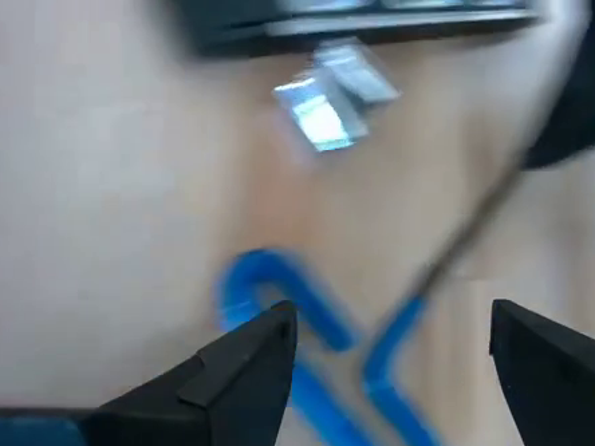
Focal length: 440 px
Q1. In gripper terms, how much left/right and up/down until the tool tip points at the blue handle at pixel (322,407)? In inches, please. Answer in a sentence.
A1. Pointing the fingers straight at the blue handle at pixel (322,407) calls for a shift of 0.9 inches left and 1.5 inches down.

Q2. How far should I advance the hand so its fingertips are level with the blue handle at pixel (322,407)? In inches, please. Answer in a sentence.
A2. The forward distance from the fingertips along the gripper's pointing direction to the blue handle at pixel (322,407) is 0.5 inches.

